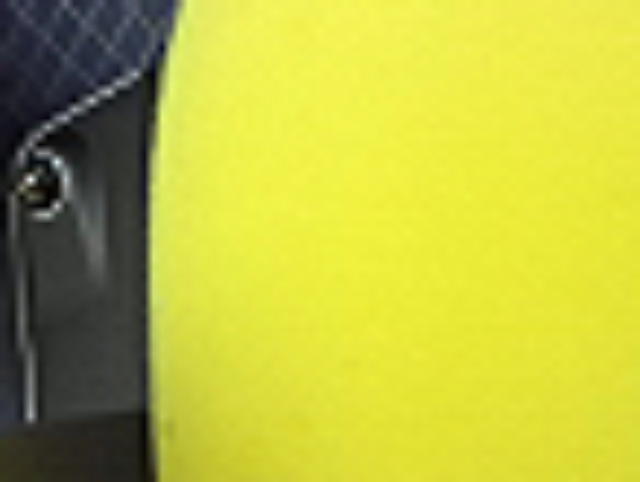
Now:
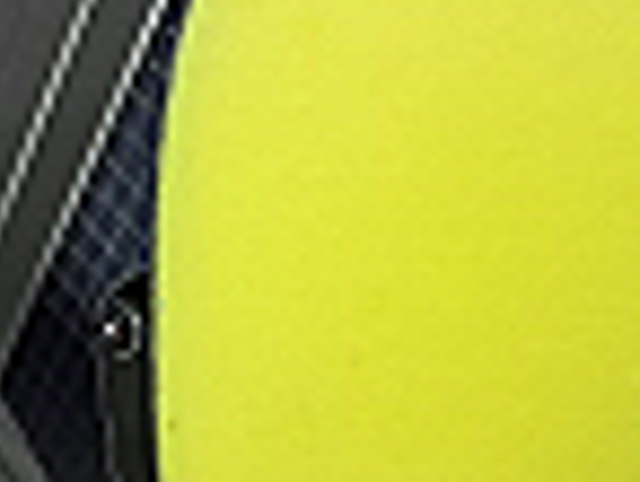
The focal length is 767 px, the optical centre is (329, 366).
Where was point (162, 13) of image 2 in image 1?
out of view
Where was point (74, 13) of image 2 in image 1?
out of view
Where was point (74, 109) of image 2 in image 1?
out of view
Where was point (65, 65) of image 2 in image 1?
out of view
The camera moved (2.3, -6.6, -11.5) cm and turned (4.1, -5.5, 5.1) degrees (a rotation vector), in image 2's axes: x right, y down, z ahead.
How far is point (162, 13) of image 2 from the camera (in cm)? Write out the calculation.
Match in image 1: out of view, so can't triangulate
Estimated depth ~ 107.1 cm
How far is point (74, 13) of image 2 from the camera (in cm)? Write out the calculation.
Match in image 1: out of view, so can't triangulate
Estimated depth ~ 101.2 cm
